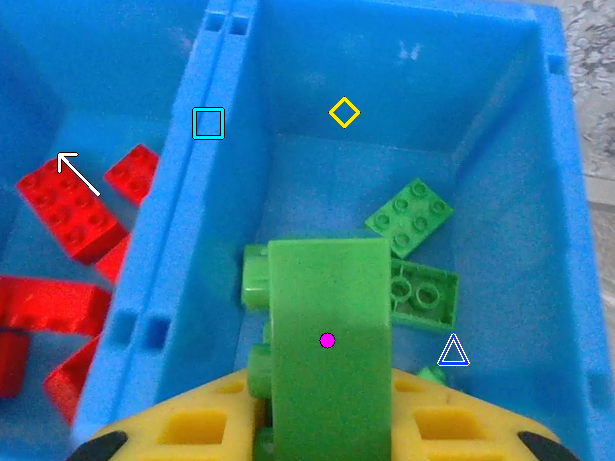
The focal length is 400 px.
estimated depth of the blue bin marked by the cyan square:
15.8 cm
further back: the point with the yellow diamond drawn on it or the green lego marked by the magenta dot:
the point with the yellow diamond drawn on it
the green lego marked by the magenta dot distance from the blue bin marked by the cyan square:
11.8 cm
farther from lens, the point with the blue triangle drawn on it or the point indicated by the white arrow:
the point indicated by the white arrow
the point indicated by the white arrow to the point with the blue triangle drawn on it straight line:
28.3 cm
